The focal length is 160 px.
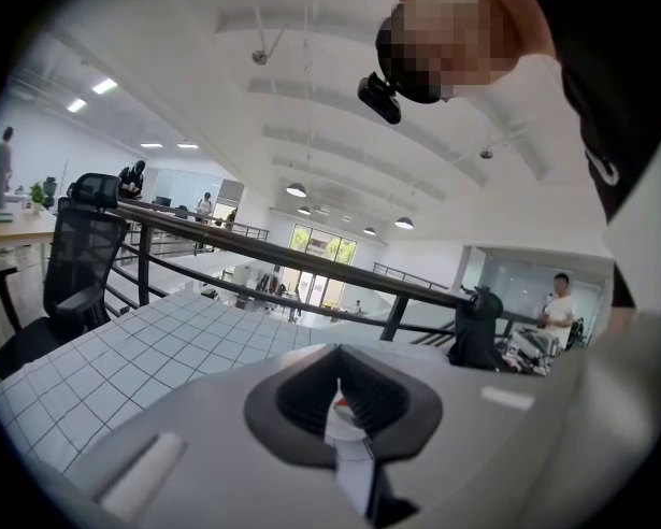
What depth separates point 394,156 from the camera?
3.407m

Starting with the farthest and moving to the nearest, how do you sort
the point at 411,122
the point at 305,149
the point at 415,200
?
the point at 415,200 → the point at 305,149 → the point at 411,122

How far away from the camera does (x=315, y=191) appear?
603.7 centimetres

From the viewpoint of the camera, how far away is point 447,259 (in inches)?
154.97

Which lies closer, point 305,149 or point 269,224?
point 305,149

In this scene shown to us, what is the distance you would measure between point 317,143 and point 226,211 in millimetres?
3360

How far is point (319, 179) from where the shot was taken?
17.623ft

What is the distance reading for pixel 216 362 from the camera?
0.297 meters

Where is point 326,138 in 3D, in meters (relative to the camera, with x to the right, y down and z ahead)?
(-0.120, -3.213, 3.495)

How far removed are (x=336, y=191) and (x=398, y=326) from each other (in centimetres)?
608.2

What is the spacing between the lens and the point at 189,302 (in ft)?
1.528

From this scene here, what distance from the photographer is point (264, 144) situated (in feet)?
12.989

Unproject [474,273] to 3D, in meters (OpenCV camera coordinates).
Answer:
(4.211, 0.270, 3.793)

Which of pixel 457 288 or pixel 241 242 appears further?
pixel 457 288

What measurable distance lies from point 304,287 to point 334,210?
3.497 m

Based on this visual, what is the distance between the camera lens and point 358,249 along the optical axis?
673.3 cm

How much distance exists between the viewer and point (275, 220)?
639.5cm

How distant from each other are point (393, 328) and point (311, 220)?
6139 millimetres

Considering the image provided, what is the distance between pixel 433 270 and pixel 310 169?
5.117 metres

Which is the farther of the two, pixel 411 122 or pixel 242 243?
pixel 411 122

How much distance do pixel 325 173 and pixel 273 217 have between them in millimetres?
2806

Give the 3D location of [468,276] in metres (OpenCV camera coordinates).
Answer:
(4.088, 0.371, 3.938)

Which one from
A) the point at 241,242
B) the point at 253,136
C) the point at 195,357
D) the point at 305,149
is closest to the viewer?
the point at 195,357
